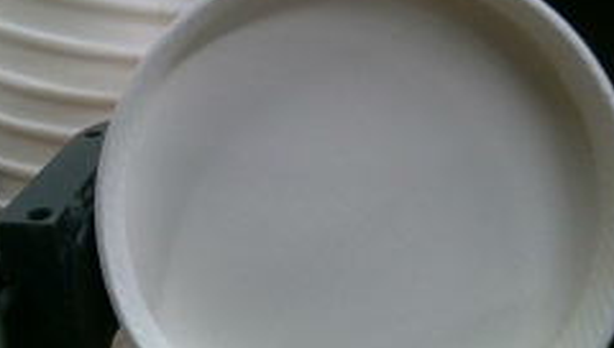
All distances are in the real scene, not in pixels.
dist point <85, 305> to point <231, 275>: 21 millimeters
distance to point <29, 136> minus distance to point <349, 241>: 75 millimeters
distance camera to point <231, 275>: 85 millimeters
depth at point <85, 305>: 78 millimeters
